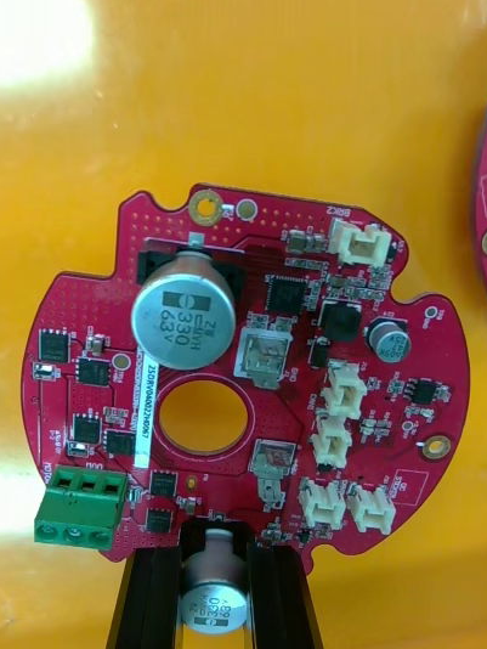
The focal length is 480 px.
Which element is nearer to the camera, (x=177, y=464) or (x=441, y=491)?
(x=177, y=464)

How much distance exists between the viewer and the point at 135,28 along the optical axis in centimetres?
10.3

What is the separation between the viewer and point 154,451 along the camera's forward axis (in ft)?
0.379

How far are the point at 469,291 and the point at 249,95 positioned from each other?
0.269 ft

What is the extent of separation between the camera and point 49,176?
10.9 centimetres

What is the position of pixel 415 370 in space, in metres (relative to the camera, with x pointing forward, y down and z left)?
(0.113, 0.011, -0.040)

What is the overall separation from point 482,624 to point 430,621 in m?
0.024

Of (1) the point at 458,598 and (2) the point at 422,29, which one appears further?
(1) the point at 458,598

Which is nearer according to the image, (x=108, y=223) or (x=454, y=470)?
(x=108, y=223)

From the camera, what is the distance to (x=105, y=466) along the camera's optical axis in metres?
0.116

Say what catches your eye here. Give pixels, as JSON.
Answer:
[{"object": "small silver capacitor", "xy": [214, 597]}, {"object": "round red circuit board", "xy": [242, 372]}]

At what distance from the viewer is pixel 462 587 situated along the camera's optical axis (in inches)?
7.23

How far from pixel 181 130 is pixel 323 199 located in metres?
0.039

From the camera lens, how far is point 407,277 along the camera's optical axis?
135 mm

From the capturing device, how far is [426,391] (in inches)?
4.53

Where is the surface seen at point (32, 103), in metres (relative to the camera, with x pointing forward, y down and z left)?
(0.104, -0.049, 0.047)

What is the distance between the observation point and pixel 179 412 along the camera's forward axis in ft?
0.373

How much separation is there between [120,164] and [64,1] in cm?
3.4
